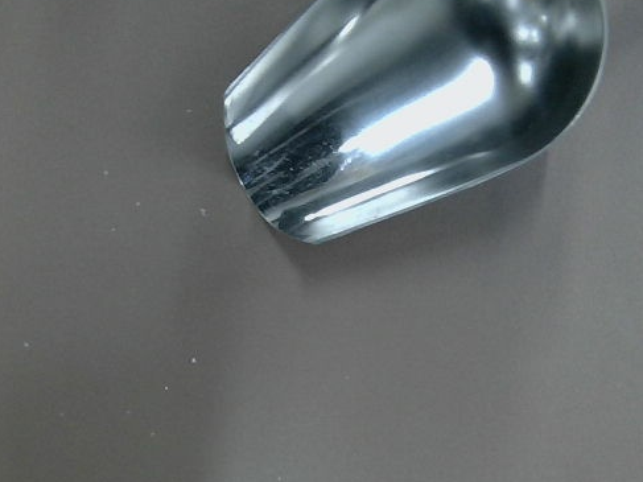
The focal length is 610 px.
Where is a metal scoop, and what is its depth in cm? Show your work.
Position in the image: (428, 74)
Endpoints: (228, 144), (602, 2)
Size in pixels = sqrt((602 - 228)^2 + (144 - 2)^2) = 400 px
Actual size: about 14.8 cm
Distance from the camera = focal length * actual size / size in pixels = 610 * 14.8 / 400 = 22.6 cm
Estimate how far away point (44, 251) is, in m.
0.255
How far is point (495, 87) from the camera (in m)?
0.236
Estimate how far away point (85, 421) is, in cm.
25.5
